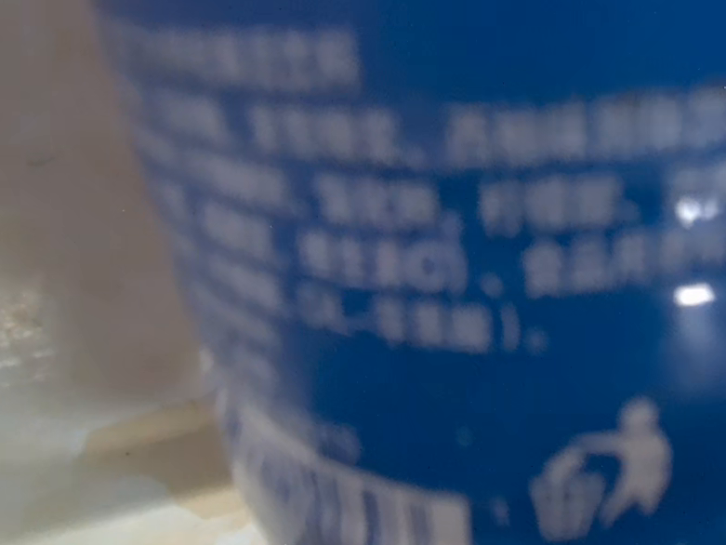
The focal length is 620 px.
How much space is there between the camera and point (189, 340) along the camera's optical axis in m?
0.099

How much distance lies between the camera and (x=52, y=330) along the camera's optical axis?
0.094 metres

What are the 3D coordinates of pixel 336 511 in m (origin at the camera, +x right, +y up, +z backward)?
(-0.002, -0.030, -0.093)

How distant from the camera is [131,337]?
0.318ft

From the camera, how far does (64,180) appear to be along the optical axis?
0.085m

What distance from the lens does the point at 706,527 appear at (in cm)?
6.3

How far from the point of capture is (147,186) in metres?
0.087

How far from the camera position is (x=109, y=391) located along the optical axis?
10.0 centimetres

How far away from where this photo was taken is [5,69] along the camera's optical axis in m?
0.078

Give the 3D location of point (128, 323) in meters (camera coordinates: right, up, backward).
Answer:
(-0.030, -0.006, -0.096)

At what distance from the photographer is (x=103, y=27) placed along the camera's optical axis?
0.077m
